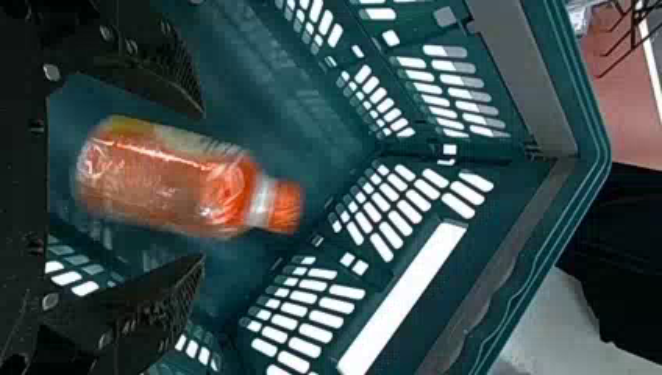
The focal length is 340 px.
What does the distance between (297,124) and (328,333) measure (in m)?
0.216

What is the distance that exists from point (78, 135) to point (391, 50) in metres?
0.274

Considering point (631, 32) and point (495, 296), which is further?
point (631, 32)

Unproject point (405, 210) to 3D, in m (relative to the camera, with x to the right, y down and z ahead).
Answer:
(0.068, 0.022, 0.310)

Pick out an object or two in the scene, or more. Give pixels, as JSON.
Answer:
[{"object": "orange cap", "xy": [284, 207]}]

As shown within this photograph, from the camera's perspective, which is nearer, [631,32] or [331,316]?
[331,316]

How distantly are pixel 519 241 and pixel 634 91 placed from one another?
3563 millimetres

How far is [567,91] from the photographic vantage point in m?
0.196

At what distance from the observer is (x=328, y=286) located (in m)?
0.310

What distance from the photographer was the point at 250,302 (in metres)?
0.379

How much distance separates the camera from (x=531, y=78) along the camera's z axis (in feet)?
0.665

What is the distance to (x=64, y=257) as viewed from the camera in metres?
0.287

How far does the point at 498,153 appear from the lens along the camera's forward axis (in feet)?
0.900

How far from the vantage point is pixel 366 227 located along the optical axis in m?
0.333

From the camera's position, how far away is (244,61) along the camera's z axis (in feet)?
1.105

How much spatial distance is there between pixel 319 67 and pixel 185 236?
0.226 m

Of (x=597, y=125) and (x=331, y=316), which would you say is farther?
(x=331, y=316)

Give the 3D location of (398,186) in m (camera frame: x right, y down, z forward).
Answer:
(0.068, 0.001, 0.343)
